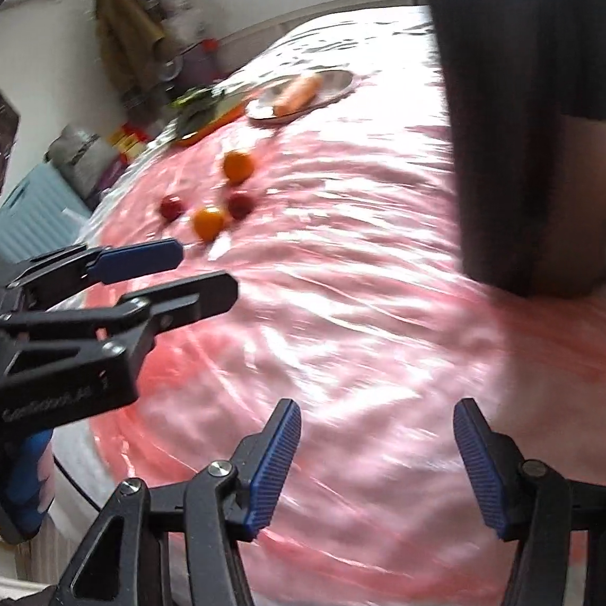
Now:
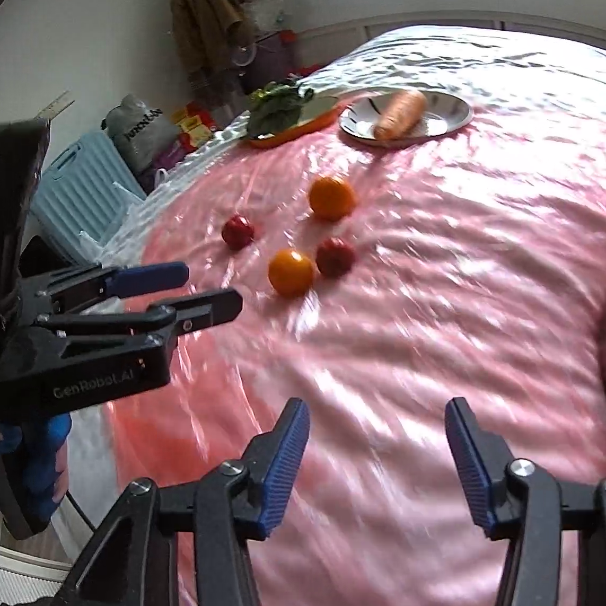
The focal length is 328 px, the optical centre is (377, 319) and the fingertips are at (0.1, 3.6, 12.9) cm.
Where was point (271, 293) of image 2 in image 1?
[197, 242]
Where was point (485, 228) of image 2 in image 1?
[353, 157]
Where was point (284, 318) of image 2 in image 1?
[206, 254]
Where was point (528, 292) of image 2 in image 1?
[385, 192]
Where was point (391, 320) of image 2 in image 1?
[277, 233]
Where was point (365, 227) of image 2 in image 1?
[263, 181]
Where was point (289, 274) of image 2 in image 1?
[207, 223]
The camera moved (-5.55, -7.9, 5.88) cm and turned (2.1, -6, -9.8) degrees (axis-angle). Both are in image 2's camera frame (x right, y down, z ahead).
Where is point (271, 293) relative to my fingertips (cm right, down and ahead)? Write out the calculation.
In image 1: (197, 242)
Lens distortion: too large to triangulate
Depth by eye ≈ 27.7 cm
Right of the camera ≈ -9.3 cm
Down from the camera ≈ -2.3 cm
From the fingertips = (right, down, depth) - fingertips = (-9.3, -2.3, 27.7) - (0.1, 3.6, 12.9) = (-9.4, -5.9, 14.8) cm
Would closing now pinch that exact spot? no
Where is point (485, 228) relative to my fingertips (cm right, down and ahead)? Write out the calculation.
In image 1: (353, 157)
Lens distortion: too large to triangulate
Depth by eye ≈ 25.7 cm
Right of the camera ≈ 9.1 cm
Down from the camera ≈ -7.7 cm
From the fingertips = (right, down, depth) - fingertips = (9.1, -7.7, 25.7) - (0.1, 3.6, 12.9) = (9.0, -11.3, 12.8) cm
Would closing now pinch that exact spot? no
